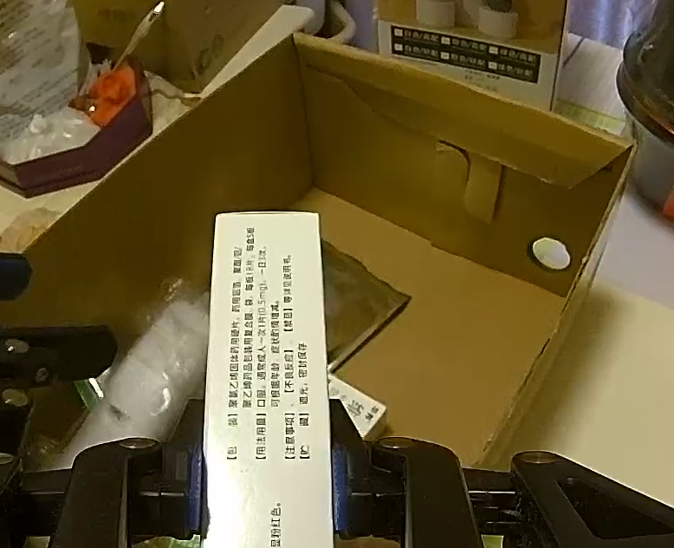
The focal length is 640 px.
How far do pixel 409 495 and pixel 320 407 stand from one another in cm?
3.2

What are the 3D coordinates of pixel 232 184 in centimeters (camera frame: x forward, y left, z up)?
(38.7, 6.3, 5.4)

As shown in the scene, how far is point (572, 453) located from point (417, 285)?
0.144 m

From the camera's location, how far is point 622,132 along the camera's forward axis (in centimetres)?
48.7

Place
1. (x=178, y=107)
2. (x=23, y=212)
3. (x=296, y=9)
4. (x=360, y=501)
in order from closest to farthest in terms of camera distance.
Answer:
(x=360, y=501) → (x=23, y=212) → (x=178, y=107) → (x=296, y=9)

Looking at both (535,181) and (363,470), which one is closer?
(363,470)

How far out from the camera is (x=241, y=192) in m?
0.398

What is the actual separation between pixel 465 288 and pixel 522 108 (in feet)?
0.429

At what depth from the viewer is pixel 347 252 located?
0.430 metres

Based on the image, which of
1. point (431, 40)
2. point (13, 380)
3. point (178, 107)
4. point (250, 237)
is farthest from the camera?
point (178, 107)

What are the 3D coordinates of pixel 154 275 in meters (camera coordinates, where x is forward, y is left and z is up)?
(0.359, 0.103, -0.001)

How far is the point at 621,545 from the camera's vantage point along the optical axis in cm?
6.6

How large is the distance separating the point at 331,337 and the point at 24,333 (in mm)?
231

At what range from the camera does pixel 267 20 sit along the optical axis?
1.308 m

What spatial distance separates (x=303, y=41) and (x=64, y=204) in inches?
26.11

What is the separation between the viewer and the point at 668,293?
390 mm

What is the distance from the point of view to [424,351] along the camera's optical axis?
1.248 feet

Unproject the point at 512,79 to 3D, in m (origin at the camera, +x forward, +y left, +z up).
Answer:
(0.434, -0.127, 0.136)

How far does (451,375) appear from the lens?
36.9 centimetres

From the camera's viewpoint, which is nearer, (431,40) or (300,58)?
(300,58)

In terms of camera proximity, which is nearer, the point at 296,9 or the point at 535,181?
the point at 535,181

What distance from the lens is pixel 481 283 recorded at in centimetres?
40.6

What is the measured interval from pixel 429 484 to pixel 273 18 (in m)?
1.368
